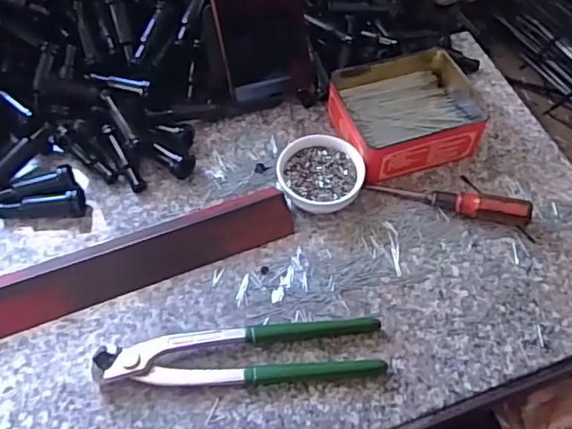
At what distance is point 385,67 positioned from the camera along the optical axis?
1.769 ft

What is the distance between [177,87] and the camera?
548 mm

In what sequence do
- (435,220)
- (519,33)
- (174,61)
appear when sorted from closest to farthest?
(435,220) < (174,61) < (519,33)

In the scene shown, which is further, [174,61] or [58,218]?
[174,61]

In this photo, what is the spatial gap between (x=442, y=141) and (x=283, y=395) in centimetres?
25.3

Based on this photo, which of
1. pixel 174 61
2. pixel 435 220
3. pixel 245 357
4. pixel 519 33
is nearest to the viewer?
pixel 245 357

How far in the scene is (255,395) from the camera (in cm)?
41.5

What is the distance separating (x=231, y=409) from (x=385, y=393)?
108mm

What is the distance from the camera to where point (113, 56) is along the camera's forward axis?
53.3 centimetres

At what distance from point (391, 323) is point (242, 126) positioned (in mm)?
233

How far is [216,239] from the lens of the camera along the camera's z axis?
1.590 feet

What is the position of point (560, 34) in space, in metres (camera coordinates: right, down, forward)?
(0.301, -0.198, 0.603)

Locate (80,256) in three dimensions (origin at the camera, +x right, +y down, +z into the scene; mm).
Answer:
(-162, 32, 476)

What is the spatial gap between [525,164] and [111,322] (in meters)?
0.38

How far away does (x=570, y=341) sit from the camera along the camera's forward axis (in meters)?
0.43

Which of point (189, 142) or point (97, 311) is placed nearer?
point (97, 311)

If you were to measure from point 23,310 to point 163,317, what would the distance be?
105 millimetres

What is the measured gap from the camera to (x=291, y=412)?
16.11 inches

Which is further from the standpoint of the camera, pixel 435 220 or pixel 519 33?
pixel 519 33

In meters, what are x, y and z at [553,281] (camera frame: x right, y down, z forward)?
(0.218, 0.054, 0.462)

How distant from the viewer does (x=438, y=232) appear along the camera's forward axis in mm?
486

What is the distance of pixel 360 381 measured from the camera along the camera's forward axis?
420 mm

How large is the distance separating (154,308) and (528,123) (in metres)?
0.39
